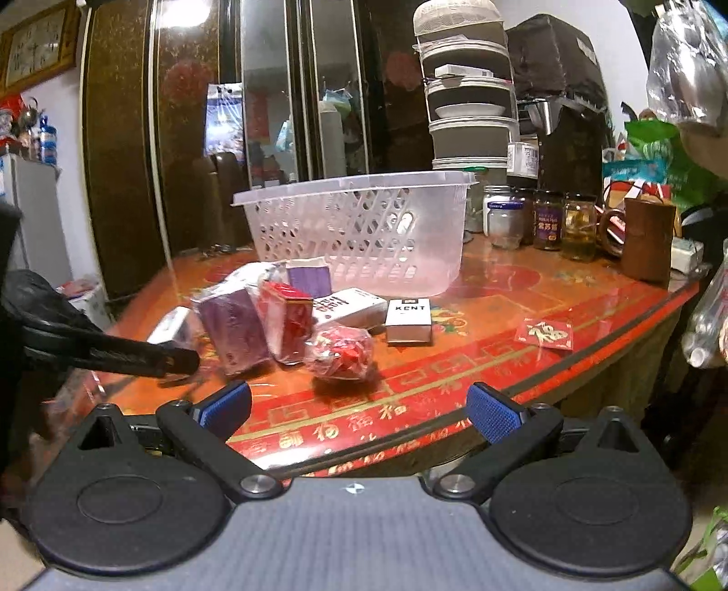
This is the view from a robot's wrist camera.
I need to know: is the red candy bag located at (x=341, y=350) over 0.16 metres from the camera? Yes
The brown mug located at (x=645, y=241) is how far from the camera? 0.328 metres
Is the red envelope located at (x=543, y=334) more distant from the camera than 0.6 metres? No
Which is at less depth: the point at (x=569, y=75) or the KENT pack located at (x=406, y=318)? The KENT pack located at (x=406, y=318)
